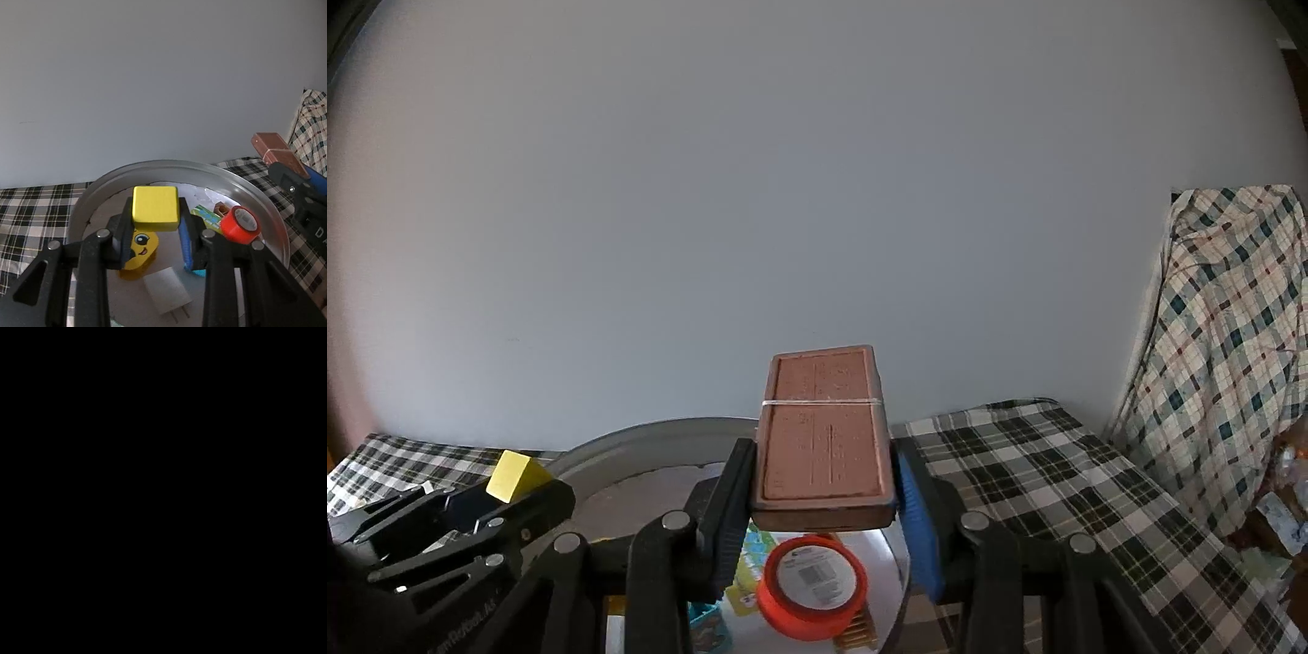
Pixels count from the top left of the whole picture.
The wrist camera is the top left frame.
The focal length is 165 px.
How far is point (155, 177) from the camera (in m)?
0.295
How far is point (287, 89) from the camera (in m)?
0.390
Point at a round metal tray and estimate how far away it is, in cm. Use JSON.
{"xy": [255, 189], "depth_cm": 21.8}
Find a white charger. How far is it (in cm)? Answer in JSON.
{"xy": [168, 292], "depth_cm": 12.4}
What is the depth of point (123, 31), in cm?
21.4
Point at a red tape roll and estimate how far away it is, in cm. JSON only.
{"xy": [240, 225], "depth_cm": 17.0}
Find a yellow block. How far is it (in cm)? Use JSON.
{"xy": [155, 208], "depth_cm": 9.7}
